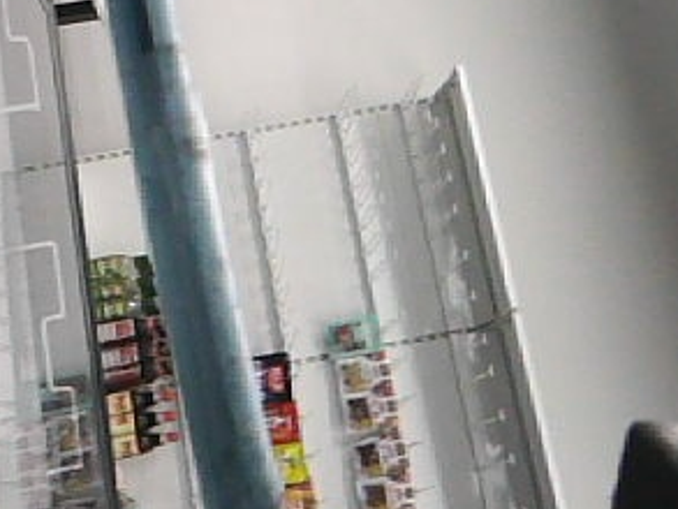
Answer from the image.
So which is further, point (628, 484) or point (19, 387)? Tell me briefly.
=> Point (19, 387) is more distant.
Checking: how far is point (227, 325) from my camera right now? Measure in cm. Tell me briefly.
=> I'd say 13.0 cm.
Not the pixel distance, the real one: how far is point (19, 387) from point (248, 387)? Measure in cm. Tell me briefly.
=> Looks like 114.5 cm.
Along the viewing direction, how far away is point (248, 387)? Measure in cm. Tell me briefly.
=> Approximately 13.0 cm.
